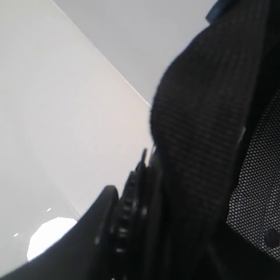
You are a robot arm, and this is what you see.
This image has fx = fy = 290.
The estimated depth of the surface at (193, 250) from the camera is 0.077 metres.
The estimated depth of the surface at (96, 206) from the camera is 0.098 metres.
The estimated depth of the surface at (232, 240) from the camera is 0.076 metres.
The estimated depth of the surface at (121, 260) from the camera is 0.094 metres.
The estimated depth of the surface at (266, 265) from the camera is 0.064 metres.
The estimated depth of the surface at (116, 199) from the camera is 0.103 metres.
